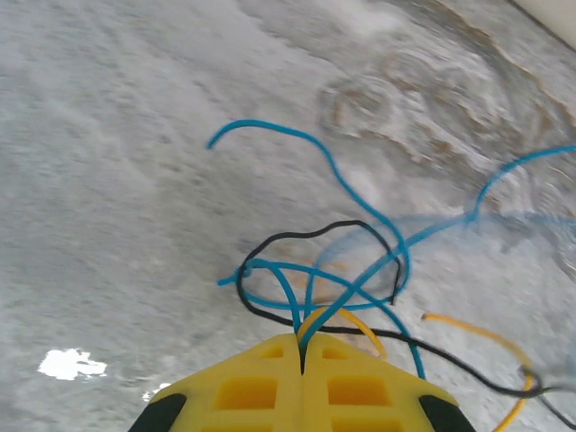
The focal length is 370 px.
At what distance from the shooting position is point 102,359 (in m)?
0.122

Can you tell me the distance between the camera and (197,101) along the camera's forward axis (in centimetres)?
12.5

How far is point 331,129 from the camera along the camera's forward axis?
0.443 ft

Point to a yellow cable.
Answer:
[482, 333]

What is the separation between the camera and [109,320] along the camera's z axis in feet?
0.402

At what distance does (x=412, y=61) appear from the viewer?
140mm

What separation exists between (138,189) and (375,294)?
0.305 feet

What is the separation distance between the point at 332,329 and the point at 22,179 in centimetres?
11.4

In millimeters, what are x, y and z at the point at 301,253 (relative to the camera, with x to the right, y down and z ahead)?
(5, 14, 135)

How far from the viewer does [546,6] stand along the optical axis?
133 millimetres

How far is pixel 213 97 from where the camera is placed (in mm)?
126

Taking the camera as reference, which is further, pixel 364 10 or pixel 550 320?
pixel 550 320

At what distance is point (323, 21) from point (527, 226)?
11.8 centimetres

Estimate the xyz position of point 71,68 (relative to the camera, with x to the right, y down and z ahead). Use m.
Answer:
(-0.068, -0.046, 0.117)

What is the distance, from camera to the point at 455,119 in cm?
14.5

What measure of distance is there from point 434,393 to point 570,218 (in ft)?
0.460

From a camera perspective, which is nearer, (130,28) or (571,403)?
(130,28)

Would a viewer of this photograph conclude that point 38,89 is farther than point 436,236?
No
